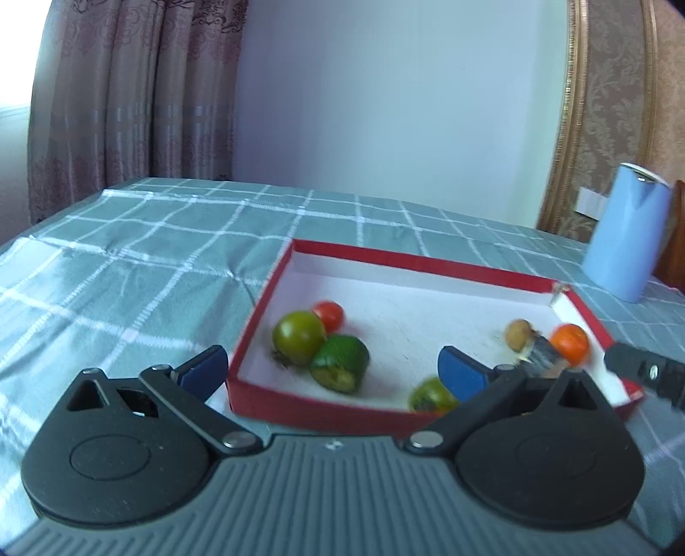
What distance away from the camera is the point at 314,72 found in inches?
40.26

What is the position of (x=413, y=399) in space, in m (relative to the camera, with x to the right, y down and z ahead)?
(0.045, 0.073, 0.167)

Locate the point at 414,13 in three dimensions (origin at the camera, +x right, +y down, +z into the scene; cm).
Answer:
(28.5, -90.9, 82.8)

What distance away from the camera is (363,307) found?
27.9 centimetres

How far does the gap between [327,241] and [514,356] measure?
0.26 meters

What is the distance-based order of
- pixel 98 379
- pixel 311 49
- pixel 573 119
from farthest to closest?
1. pixel 311 49
2. pixel 573 119
3. pixel 98 379

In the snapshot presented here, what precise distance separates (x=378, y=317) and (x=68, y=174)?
0.88 m

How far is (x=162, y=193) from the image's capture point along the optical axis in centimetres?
48.1

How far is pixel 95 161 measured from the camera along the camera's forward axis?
25.45 inches

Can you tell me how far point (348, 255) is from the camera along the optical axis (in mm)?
314

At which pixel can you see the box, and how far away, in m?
[428,261], 0.313 m

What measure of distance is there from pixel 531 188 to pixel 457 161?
0.29 m

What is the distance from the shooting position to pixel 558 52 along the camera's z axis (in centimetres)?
69.9

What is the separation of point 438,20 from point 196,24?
860 mm

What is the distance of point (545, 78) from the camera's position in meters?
0.77

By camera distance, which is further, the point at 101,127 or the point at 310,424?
the point at 101,127

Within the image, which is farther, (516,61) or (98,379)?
(516,61)

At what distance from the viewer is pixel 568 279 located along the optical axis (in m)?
0.41
